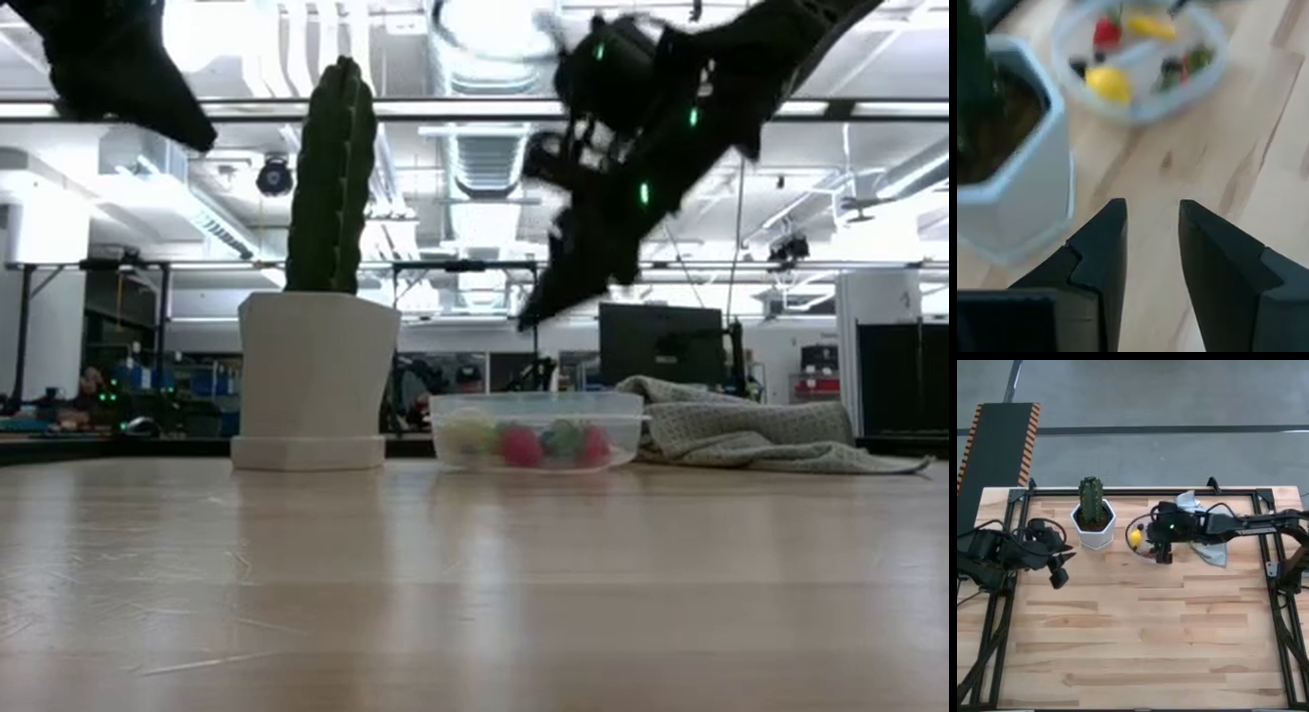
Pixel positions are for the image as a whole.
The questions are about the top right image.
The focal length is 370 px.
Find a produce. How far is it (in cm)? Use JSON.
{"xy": [1107, 83], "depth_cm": 39.0}
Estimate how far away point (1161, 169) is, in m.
0.390
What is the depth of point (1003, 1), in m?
0.512
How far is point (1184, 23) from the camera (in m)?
0.475
